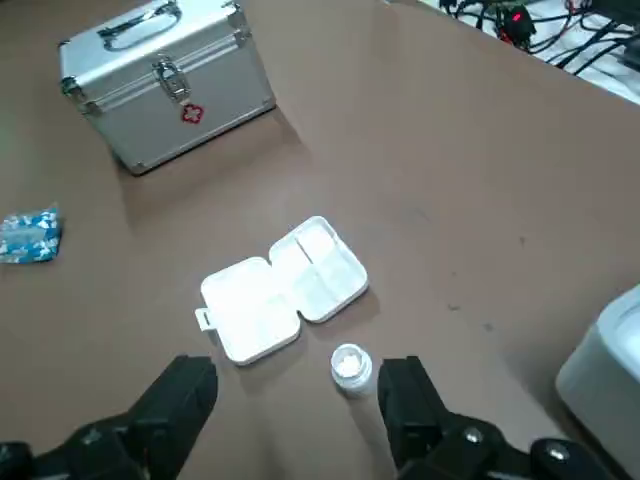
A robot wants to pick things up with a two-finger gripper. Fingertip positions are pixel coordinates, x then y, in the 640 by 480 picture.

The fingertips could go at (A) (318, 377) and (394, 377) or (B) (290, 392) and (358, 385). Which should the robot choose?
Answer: A

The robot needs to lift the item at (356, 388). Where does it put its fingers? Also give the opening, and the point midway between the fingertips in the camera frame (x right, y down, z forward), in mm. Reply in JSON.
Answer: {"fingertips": [[326, 390], [383, 360]], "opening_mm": 54, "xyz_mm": [27, 109, 321]}

